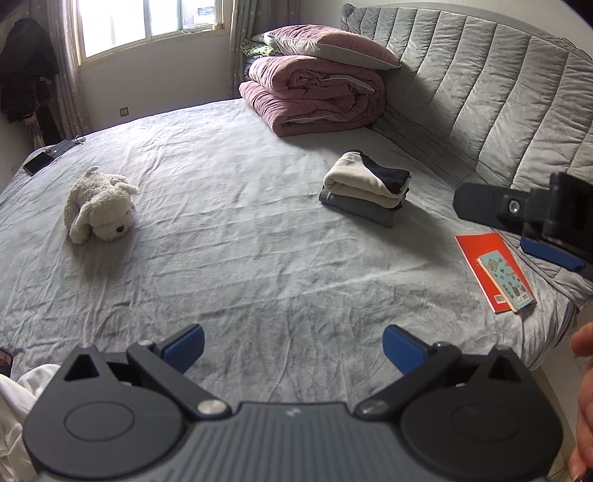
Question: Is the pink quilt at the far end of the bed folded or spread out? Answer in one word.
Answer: Folded

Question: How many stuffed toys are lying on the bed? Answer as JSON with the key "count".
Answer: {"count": 1}

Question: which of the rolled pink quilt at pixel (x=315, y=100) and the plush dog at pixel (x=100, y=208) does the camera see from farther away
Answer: The rolled pink quilt.

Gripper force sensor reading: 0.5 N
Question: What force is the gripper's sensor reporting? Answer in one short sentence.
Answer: The gripper's force sensor is reporting 0.5 N.

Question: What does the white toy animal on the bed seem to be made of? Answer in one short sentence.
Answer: It seems to be made of soft, fluffy plush fabric.

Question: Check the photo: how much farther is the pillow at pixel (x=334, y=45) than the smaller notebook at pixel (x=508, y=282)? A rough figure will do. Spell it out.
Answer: Twenty-six centimetres.

